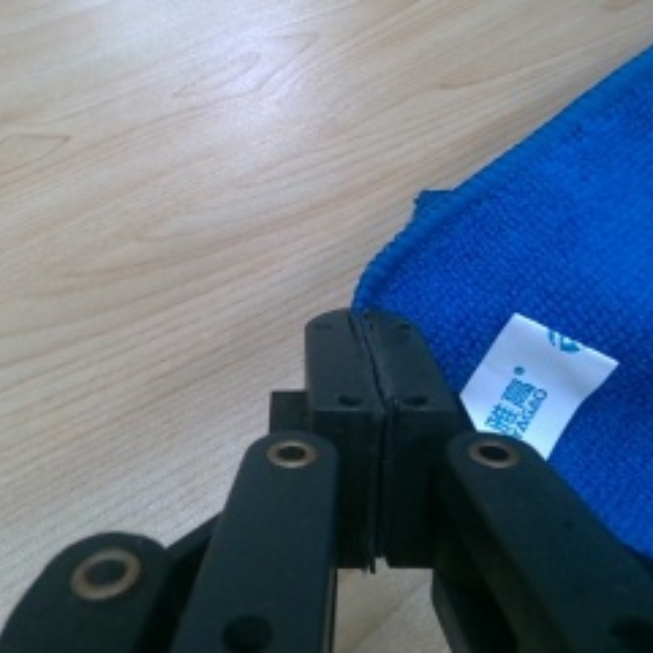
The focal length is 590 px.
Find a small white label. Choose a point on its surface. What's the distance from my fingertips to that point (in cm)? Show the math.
Where the fingertips would meet: pixel (348, 365), depth ≈ 11.4 cm
Small white label: pixel (540, 374), depth ≈ 12.1 cm
Forward = object depth - fingertip depth = 12.1 - 11.4 = 0.7 cm
Right of the fingertips ≈ 4.0 cm
Down from the fingertips ≈ 0.2 cm
Straight-line distance = sqrt(forward^2 + right^2 + down^2) = sqrt(0.7^2 + 4.0^2 + 0.2^2) = 4.1 cm
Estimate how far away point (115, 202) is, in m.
0.17
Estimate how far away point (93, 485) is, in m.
0.13
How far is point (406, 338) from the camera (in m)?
0.10
